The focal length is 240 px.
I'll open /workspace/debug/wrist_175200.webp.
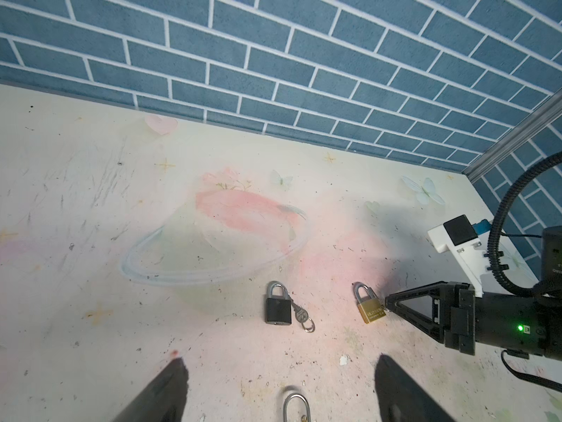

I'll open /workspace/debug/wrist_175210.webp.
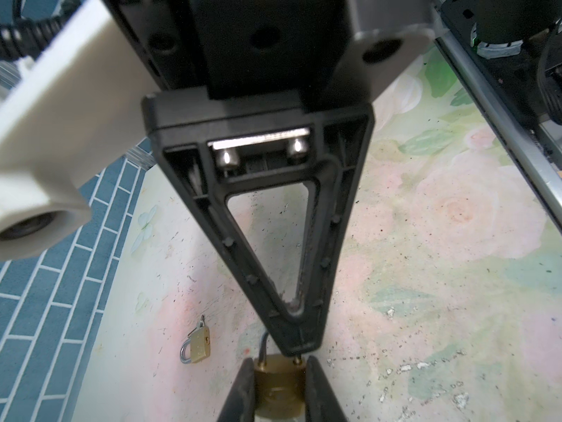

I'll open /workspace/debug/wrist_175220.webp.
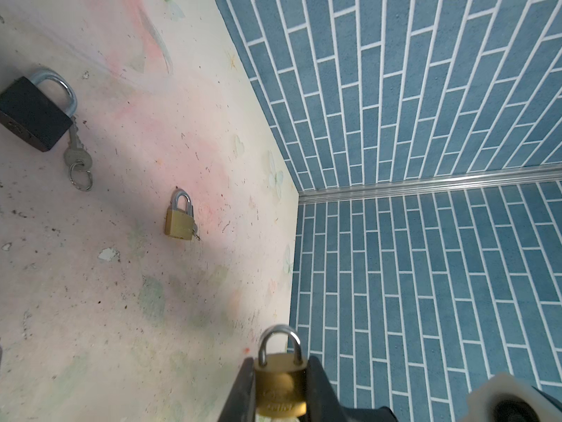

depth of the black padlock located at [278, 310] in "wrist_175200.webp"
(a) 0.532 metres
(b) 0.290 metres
b
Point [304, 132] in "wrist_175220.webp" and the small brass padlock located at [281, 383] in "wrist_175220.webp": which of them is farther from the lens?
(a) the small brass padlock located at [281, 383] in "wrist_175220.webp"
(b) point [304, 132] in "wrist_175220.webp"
b
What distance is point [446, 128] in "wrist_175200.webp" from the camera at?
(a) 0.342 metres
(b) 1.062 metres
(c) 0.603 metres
c
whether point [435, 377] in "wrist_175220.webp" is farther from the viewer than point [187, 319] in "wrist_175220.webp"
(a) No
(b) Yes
b
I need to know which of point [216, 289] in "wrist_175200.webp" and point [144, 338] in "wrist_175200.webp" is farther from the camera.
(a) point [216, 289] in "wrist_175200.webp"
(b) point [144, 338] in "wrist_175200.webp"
a
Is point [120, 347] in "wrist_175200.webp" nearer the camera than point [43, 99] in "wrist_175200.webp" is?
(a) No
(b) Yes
b
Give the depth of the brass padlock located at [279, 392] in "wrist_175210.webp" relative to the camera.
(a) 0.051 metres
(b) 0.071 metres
b
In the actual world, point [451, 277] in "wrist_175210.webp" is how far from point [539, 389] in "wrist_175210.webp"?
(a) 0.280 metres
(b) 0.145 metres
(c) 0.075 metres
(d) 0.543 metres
c
